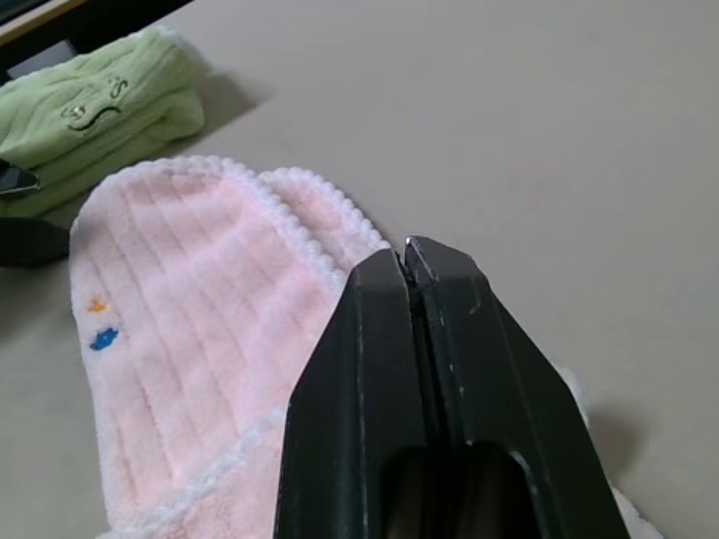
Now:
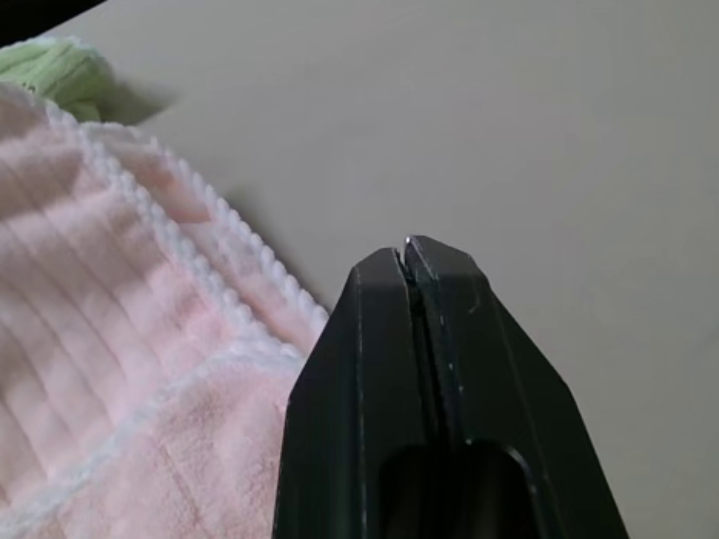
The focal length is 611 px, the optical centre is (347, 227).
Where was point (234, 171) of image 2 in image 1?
[333, 171]
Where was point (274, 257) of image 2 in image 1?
hidden
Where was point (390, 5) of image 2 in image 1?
out of view
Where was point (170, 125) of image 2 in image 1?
[267, 120]
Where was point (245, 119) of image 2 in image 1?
[344, 116]
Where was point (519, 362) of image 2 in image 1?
on the gripper
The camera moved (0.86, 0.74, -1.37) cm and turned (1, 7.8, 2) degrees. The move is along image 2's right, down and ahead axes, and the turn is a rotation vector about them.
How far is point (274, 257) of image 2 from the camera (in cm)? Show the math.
In image 1: hidden, so can't triangulate
Depth by eye ≈ 24.5 cm
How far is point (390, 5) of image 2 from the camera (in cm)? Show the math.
In image 1: out of view, so can't triangulate
Depth by eye ≈ 42.0 cm
